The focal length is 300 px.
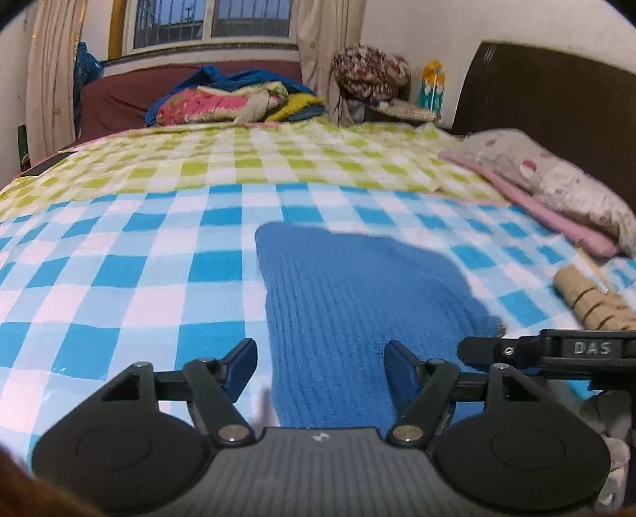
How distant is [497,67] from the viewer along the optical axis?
0.93 metres

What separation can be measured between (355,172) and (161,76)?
1711mm

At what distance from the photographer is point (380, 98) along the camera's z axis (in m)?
1.58

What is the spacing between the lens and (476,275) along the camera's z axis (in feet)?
1.10

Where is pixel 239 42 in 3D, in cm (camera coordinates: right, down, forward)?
(-56.7, -163.7, 153.9)

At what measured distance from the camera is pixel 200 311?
0.782ft

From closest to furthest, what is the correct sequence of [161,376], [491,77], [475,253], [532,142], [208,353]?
[161,376] < [208,353] < [475,253] < [532,142] < [491,77]

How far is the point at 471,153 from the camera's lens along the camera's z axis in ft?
2.52

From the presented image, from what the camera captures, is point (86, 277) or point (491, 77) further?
point (491, 77)

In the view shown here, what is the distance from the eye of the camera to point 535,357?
0.416 feet

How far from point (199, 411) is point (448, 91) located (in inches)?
75.22

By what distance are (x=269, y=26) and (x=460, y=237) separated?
2.22 m

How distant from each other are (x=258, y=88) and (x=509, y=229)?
153.6 centimetres

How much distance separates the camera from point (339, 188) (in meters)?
0.50

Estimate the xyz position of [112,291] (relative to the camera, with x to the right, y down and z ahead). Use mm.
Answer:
(-203, 15, 237)

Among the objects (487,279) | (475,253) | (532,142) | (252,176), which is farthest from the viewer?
(532,142)

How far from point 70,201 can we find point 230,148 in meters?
0.40

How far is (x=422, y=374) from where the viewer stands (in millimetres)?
101

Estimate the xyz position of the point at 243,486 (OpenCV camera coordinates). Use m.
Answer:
(-0.014, 0.039, 0.043)

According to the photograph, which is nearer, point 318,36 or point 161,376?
point 161,376

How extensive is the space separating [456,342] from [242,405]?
0.14 meters

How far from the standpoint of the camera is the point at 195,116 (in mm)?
1295
